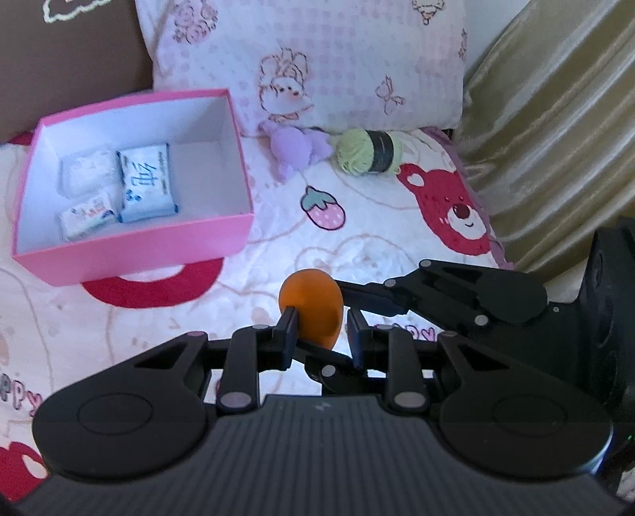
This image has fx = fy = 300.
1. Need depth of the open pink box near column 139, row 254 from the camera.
11.1 in
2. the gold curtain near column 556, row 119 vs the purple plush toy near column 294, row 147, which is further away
The gold curtain
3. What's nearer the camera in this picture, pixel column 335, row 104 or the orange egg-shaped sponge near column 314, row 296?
The orange egg-shaped sponge near column 314, row 296
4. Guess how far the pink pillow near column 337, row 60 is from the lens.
17.1 in
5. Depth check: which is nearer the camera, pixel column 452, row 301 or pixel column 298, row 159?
Pixel column 452, row 301
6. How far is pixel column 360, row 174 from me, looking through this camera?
20.2 in
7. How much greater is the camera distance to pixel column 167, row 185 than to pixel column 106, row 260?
3.9 in
